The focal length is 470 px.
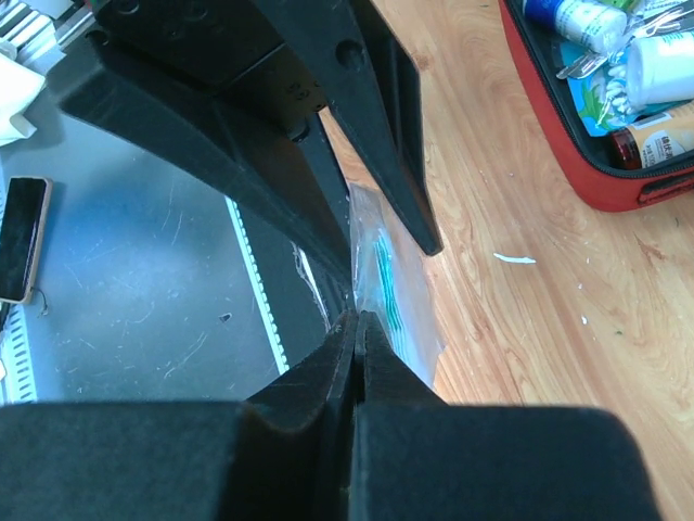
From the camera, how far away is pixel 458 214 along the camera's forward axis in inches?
15.88

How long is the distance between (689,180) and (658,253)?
0.067m

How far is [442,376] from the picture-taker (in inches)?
15.28

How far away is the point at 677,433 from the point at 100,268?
60.3 cm

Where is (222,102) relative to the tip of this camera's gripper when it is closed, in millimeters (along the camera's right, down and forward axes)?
(-47, -73, 15)

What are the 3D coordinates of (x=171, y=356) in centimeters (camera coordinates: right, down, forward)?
(-18.6, 10.3, 51.1)

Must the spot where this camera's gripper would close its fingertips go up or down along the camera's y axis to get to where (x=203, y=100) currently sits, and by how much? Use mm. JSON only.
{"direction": "up", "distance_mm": 70}

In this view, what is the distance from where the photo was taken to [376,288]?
0.152 meters

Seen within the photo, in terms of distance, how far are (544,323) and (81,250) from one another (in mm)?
544

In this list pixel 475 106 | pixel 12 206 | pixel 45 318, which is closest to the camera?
pixel 475 106

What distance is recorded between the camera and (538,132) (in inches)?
15.10

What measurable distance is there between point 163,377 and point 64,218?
0.880 ft

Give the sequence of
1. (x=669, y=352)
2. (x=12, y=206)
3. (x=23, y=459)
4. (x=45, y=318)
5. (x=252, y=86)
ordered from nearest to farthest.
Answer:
(x=23, y=459) < (x=252, y=86) < (x=669, y=352) < (x=45, y=318) < (x=12, y=206)

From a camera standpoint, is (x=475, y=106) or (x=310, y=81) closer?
(x=310, y=81)

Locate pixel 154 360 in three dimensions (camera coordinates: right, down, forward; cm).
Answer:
(-20.8, 10.9, 52.0)

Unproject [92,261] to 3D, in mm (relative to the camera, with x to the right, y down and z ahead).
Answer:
(-308, 1, 587)

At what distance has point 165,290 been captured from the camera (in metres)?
0.529

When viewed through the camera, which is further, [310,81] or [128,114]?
[310,81]

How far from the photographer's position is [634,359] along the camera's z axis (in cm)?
32.9

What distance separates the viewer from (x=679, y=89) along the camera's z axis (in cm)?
29.5

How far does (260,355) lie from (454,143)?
10.76 inches

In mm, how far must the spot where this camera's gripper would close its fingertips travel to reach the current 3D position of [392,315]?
12

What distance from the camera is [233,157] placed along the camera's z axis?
0.155 m

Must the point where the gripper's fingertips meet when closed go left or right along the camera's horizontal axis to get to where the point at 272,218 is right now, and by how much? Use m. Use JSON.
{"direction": "left", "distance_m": 0.030}

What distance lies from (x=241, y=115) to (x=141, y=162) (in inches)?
18.11

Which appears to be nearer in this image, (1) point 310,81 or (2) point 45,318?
(1) point 310,81

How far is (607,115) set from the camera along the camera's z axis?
337mm
